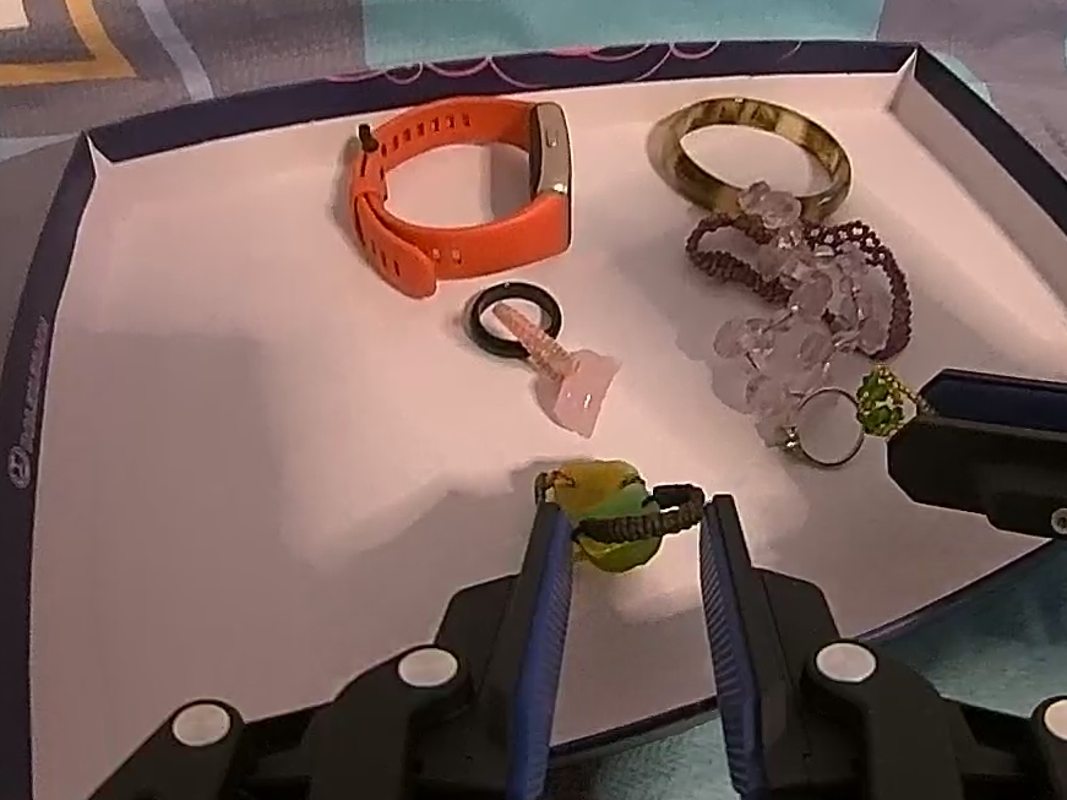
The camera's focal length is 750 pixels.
After swapping the pink charm with the orange watch, is the orange watch on the right or left side of the pink charm, as seen by the camera?
Right
If someone looked at this image through the back of the sheet, on which side of the orange watch would they see the pink charm, right or left?
Left
